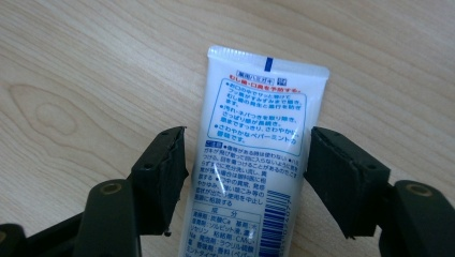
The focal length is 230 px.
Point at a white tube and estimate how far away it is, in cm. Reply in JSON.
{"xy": [252, 161], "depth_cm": 9.1}
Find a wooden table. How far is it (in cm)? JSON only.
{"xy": [79, 69], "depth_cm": 12.7}
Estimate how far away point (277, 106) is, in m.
0.10
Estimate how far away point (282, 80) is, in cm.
9.9
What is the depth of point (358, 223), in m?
0.07
